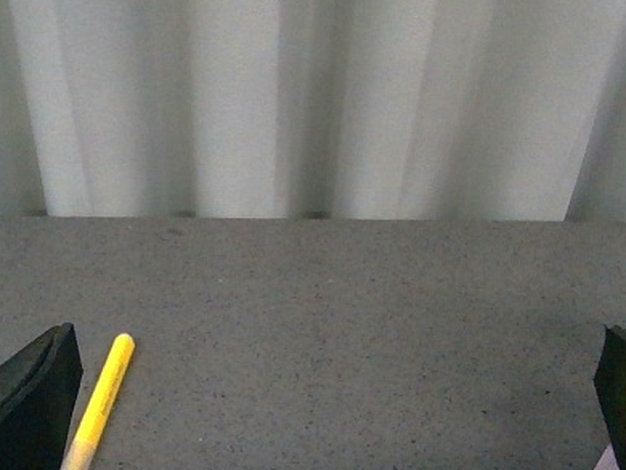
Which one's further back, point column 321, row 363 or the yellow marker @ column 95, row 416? point column 321, row 363
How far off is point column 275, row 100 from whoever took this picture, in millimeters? roughly 563 mm
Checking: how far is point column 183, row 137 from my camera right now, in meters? roughly 0.612 m
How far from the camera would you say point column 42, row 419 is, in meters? roughly 0.085 m
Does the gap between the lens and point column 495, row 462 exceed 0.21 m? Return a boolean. true
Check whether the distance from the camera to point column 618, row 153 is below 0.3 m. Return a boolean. false
